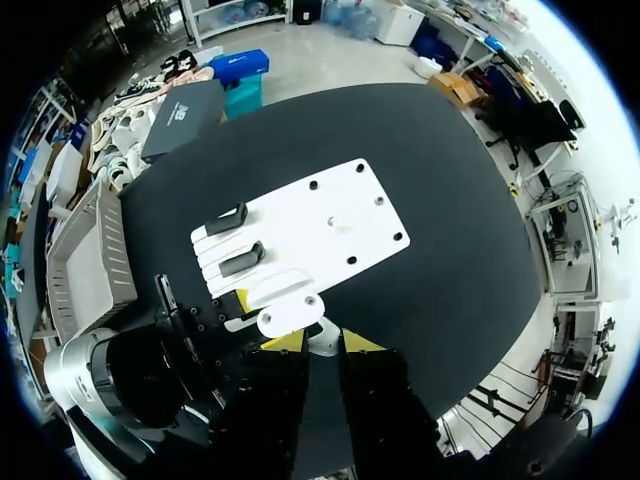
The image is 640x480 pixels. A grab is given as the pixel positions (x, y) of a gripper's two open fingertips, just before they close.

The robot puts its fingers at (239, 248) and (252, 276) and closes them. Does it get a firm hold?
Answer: Yes

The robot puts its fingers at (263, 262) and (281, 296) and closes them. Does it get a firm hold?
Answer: No

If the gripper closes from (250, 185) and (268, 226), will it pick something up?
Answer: No

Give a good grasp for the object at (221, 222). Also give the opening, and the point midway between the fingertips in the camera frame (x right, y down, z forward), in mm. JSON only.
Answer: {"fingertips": [[226, 211], [235, 237]], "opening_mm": 42, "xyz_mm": [-131, -38, 272]}

